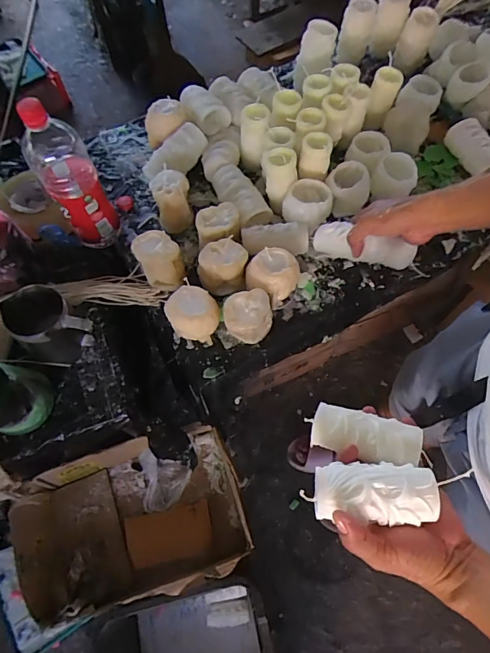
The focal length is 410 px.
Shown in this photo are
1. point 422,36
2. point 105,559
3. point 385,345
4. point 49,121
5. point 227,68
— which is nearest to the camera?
point 49,121

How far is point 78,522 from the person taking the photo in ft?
3.48

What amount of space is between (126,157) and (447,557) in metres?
0.87

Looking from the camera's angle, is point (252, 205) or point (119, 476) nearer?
point (252, 205)

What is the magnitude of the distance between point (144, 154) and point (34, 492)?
0.89m

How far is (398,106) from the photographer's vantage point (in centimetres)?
80.3

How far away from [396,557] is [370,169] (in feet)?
1.99

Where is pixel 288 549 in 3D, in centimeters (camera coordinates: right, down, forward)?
(12.7, 64.8, 119.8)

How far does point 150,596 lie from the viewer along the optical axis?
34.63 inches

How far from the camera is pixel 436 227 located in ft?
1.79

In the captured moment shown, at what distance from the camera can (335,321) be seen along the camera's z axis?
0.69 metres

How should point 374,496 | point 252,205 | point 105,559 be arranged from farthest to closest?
point 105,559 → point 252,205 → point 374,496

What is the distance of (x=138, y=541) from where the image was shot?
1037 millimetres

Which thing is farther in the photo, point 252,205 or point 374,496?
point 252,205

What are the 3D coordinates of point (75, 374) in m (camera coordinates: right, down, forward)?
(-0.267, 0.076, 0.649)

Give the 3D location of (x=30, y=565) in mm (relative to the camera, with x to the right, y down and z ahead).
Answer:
(-510, 569, 983)

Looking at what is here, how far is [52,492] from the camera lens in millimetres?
1087

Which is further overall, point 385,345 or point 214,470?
point 385,345

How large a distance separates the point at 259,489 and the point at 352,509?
0.93 metres

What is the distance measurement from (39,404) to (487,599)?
554 millimetres

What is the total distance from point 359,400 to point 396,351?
0.714 ft

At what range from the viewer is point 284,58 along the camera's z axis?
2026mm

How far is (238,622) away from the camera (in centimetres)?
107.1
